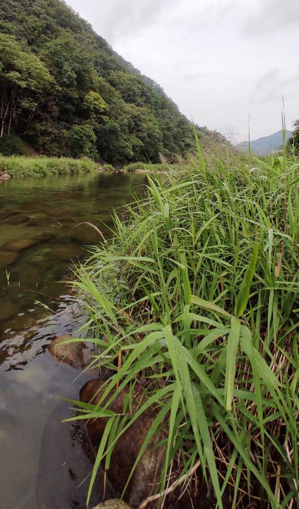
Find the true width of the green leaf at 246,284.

Somewhere near 2.4 centimetres.

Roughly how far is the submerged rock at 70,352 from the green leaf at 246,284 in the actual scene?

roughly 114.7 centimetres

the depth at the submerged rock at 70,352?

The submerged rock at 70,352 sits about 164.0 centimetres away.

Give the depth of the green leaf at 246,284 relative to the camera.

Somewhere near 83.6 centimetres.

